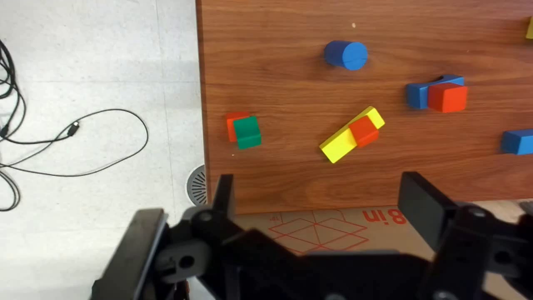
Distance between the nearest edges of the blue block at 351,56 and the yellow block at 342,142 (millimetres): 76
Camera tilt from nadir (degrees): 23
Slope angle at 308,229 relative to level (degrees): 72
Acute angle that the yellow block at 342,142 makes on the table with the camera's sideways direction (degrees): 40
